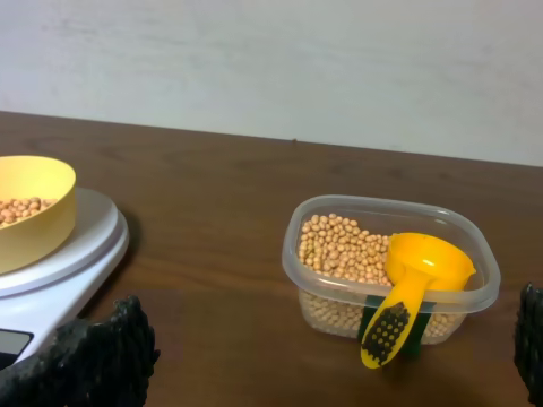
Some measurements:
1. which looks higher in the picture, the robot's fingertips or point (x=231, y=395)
The robot's fingertips are higher in the picture.
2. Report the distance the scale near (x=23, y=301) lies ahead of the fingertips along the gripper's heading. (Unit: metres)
Approximately 0.136 m.
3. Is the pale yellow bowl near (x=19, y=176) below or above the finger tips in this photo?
In the photo, the pale yellow bowl near (x=19, y=176) is above the finger tips.
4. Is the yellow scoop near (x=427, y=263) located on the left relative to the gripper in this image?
no
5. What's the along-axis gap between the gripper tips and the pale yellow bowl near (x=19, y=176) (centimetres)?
I'd say 22.5 cm.
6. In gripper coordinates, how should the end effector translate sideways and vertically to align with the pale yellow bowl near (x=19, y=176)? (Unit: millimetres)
The alignment correction needed for the pale yellow bowl near (x=19, y=176) in the end effector's frame is 268 mm to the left and 41 mm down.
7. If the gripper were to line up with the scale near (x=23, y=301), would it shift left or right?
Pretty sure it's left.
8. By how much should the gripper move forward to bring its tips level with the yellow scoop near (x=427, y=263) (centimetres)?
16.6 cm along the approach axis.
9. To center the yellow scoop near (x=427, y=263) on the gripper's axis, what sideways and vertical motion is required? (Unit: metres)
The sideways and vertical offset from the gripper's axis to the yellow scoop near (x=427, y=263) is 0.078 m to the right and 0.090 m down.
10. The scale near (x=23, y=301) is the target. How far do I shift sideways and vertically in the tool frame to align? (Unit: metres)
The sideways and vertical offset from the gripper's axis to the scale near (x=23, y=301) is 0.219 m to the left and 0.104 m down.
